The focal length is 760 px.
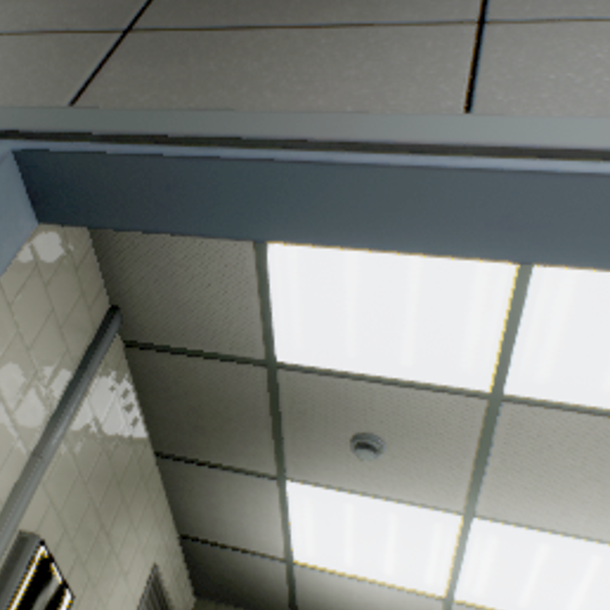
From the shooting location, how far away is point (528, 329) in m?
3.27

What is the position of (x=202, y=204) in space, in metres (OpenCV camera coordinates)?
(-0.22, -0.20, 1.52)

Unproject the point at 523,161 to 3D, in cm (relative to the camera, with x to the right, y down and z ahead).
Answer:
(34, -23, 137)

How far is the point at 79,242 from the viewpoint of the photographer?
3.27 m

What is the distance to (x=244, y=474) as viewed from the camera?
14.7ft

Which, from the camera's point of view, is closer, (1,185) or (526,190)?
(526,190)

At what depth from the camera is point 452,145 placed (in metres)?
1.38

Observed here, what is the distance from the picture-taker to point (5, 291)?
2710 mm

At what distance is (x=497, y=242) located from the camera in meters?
1.46

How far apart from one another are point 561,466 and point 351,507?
119 centimetres

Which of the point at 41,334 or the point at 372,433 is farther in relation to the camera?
the point at 372,433

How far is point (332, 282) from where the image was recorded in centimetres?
329

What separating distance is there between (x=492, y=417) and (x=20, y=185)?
269 cm

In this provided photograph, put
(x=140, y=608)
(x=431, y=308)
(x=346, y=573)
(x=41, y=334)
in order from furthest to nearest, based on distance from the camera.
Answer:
(x=346, y=573)
(x=140, y=608)
(x=431, y=308)
(x=41, y=334)

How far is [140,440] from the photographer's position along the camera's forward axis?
14.2 feet

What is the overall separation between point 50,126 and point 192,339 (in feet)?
7.48

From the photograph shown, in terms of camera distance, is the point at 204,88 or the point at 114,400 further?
the point at 114,400

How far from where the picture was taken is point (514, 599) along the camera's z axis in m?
4.77

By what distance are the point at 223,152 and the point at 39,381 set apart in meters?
1.96

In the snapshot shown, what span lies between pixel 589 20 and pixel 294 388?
2423 mm

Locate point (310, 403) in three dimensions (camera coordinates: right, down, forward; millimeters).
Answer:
(-2, 500, 3887)

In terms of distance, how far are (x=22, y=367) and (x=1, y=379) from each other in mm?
157

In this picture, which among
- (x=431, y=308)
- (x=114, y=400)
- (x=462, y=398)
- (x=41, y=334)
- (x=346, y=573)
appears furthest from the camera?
(x=346, y=573)
